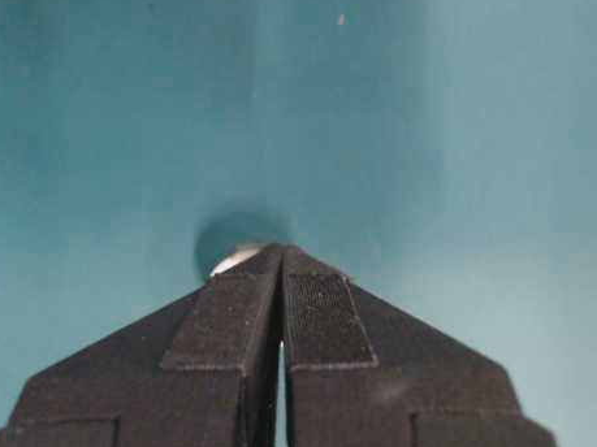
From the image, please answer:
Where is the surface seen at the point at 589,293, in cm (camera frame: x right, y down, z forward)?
(7.1, 1.7, 20.0)

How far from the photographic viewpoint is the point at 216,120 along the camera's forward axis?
0.194m

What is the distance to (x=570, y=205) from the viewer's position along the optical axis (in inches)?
7.77

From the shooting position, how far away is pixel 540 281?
199 mm

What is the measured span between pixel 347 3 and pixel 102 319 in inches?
3.73

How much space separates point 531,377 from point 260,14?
0.358ft

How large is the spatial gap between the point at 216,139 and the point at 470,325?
0.076 metres

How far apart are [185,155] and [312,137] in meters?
0.030

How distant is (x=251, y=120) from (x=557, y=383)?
0.098m

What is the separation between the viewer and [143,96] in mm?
193

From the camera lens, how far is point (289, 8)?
7.61 inches

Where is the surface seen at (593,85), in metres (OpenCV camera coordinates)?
(0.070, -0.033, 0.196)

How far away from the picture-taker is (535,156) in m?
0.196

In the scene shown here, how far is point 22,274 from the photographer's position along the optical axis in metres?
0.196

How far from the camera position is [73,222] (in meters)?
0.195

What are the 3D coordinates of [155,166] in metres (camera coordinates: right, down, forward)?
(-0.034, -0.013, 0.194)

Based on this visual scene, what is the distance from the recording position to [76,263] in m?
0.196
